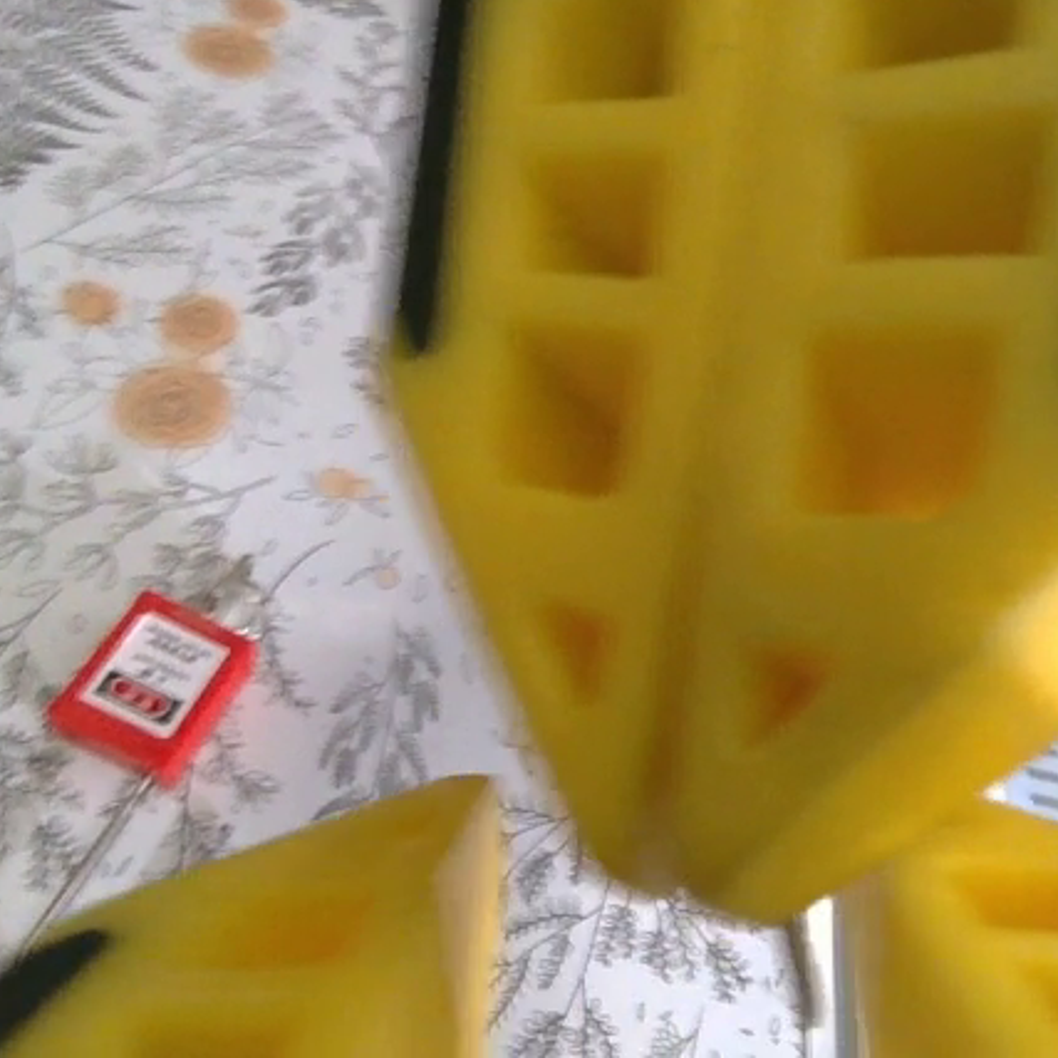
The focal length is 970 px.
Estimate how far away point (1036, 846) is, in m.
0.073
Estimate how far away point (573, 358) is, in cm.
6.2
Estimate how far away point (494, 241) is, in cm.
6.2
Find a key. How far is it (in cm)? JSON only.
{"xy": [154, 682], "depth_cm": 27.9}
